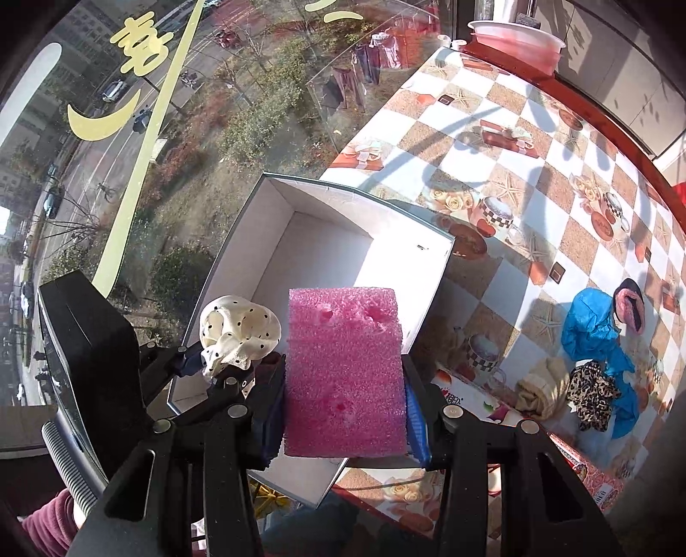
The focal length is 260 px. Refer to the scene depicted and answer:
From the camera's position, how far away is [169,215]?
1318mm

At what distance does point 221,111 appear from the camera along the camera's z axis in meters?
1.383

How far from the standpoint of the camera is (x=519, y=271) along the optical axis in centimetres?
27.4

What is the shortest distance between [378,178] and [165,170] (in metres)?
1.627

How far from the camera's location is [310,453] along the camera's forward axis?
0.088 meters

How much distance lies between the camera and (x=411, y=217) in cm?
21.5

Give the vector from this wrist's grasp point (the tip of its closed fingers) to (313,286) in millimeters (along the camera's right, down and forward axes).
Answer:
(-41, -44, 193)

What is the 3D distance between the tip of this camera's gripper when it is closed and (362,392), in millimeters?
34

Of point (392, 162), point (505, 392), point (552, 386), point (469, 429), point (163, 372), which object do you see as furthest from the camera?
point (392, 162)

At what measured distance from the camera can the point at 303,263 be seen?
329 millimetres

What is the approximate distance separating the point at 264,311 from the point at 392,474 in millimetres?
261

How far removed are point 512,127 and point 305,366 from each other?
0.445 meters

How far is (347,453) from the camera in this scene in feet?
0.287

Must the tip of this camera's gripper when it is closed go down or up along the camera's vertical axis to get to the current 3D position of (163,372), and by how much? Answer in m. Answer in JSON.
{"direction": "down", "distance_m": 0.019}

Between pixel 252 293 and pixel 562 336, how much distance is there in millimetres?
406

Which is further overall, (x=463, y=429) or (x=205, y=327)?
(x=205, y=327)

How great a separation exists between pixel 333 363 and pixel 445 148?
0.345 meters

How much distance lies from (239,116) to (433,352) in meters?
1.768

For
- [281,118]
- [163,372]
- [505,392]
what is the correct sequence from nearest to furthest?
[163,372]
[505,392]
[281,118]

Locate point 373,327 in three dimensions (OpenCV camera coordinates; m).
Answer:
(0.011, 0.014, 0.106)

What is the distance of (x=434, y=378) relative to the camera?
22.5cm

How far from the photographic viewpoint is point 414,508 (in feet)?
0.833

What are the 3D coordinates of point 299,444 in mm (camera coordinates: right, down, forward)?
(-18, 58, 88)

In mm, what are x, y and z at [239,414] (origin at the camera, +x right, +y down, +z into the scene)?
(-33, 38, 72)

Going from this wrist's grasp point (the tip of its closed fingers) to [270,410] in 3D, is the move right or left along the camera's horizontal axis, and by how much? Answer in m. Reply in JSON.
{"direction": "left", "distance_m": 0.025}

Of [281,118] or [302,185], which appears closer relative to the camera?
[302,185]

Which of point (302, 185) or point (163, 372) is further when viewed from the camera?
point (302, 185)
